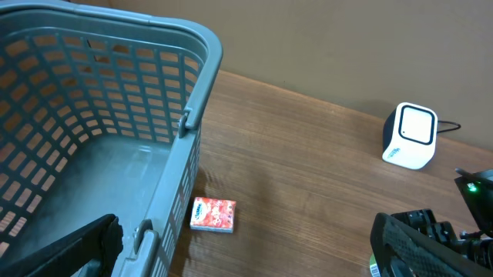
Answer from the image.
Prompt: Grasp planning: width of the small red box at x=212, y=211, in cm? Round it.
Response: 7cm

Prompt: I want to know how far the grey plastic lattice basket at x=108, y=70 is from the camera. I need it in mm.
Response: 391mm

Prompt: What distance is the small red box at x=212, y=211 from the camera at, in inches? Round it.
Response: 17in

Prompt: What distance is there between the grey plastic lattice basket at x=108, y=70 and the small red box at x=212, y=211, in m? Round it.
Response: 0.28m

